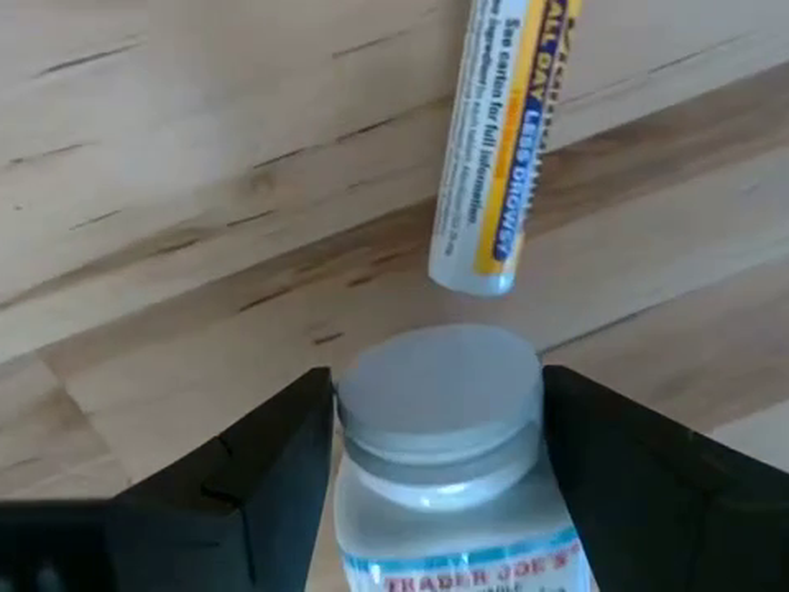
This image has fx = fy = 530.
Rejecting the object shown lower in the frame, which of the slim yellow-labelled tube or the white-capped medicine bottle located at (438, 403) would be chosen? The slim yellow-labelled tube
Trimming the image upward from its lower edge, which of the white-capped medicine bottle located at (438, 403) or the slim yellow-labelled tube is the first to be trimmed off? The white-capped medicine bottle
